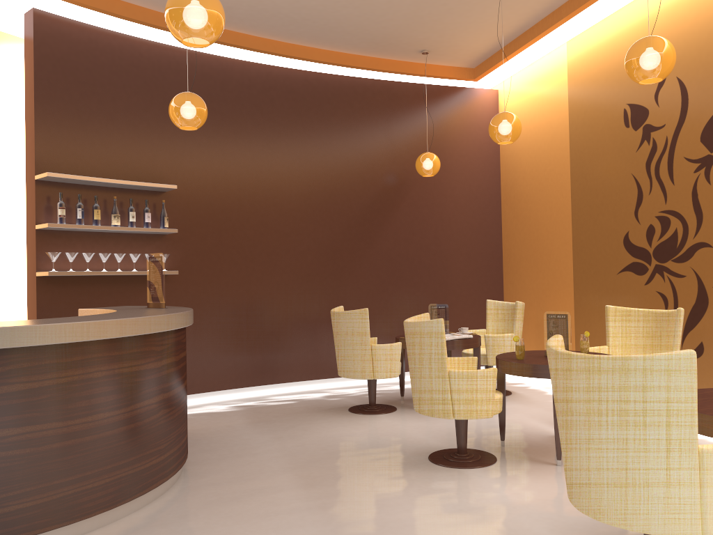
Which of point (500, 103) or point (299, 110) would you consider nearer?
point (299, 110)

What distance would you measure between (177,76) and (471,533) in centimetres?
543

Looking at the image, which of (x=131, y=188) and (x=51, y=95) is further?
(x=131, y=188)

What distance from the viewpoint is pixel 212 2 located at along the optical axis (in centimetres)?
304

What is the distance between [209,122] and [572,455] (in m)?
5.50

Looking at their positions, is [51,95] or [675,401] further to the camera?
[51,95]

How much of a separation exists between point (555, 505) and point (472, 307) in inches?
188

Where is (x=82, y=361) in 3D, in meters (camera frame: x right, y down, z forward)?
(-1.40, 0.48, 3.17)

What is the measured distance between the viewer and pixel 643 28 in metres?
5.76

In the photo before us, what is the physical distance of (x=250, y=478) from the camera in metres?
4.04

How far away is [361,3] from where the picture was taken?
6093mm

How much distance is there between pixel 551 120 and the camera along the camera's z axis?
718 centimetres

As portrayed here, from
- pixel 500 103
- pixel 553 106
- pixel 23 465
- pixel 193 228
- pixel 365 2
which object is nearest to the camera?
pixel 23 465

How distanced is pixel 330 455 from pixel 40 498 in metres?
2.04

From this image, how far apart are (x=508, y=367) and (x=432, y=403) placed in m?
0.66

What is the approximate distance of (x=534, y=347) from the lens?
758cm

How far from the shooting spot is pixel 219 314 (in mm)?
6770

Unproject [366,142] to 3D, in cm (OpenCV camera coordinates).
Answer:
(13, -156, 770)

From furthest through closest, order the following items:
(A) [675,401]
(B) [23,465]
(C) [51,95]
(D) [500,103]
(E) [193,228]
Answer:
(D) [500,103]
(E) [193,228]
(C) [51,95]
(B) [23,465]
(A) [675,401]

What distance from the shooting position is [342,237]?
7.54 m

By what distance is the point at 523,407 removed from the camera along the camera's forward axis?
604 cm

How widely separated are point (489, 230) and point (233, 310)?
356 cm

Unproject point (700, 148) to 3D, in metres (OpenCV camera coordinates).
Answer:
(2.87, -1.00, 5.15)
